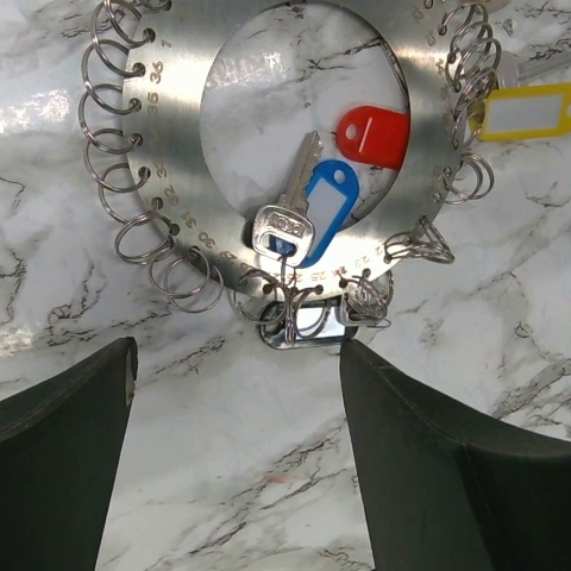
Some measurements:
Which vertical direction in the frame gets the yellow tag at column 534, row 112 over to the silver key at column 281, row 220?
Down

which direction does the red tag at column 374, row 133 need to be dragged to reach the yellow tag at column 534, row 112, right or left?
Right

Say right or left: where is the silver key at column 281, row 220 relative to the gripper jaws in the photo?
Right

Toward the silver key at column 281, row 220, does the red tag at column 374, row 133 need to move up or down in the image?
Down

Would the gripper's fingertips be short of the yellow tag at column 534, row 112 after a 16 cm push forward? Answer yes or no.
No

